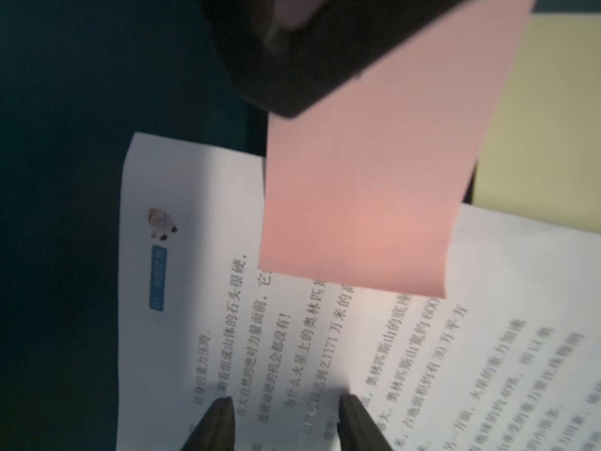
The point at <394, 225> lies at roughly 81 mm from the camera.
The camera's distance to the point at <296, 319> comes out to 95 mm.
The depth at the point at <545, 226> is 79 mm.
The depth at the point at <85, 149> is 91 mm.
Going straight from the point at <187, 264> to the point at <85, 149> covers 51 mm.
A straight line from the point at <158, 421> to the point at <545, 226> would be 151 mm long.
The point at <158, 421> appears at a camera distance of 110 mm.
